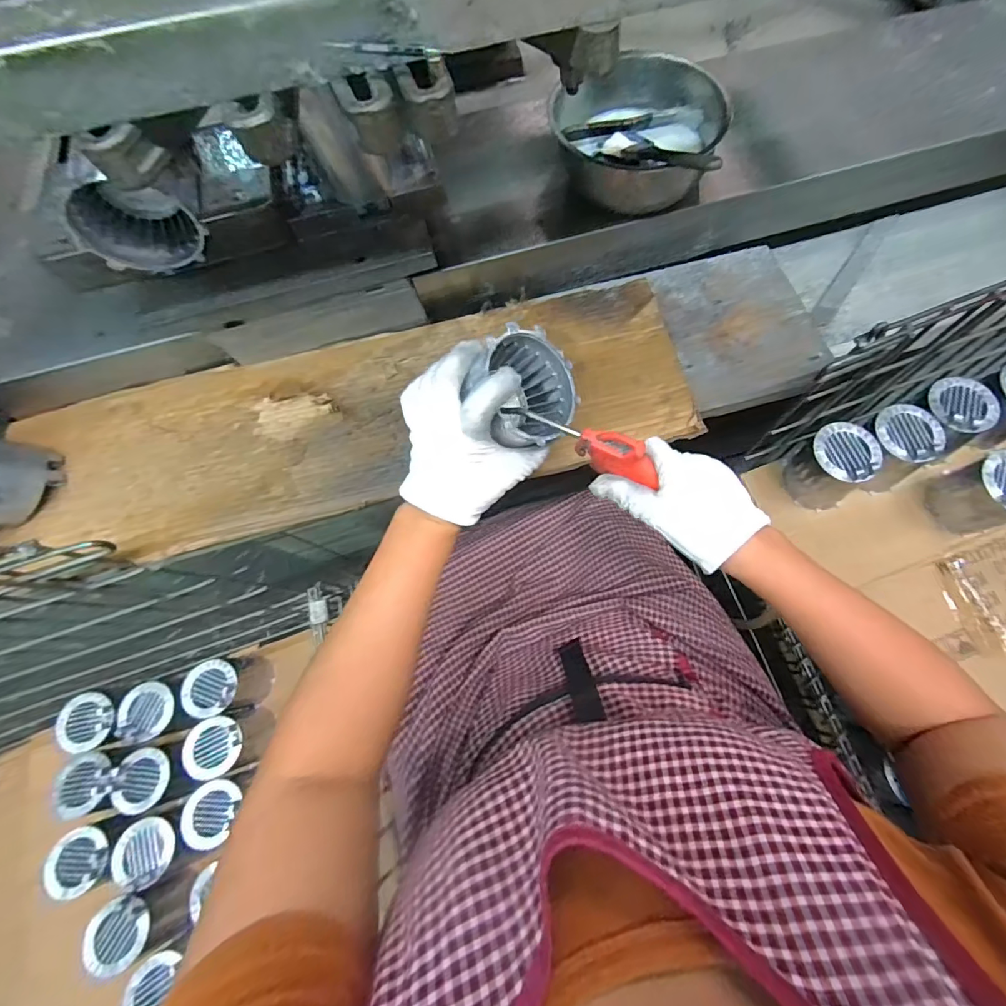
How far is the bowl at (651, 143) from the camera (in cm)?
54.9
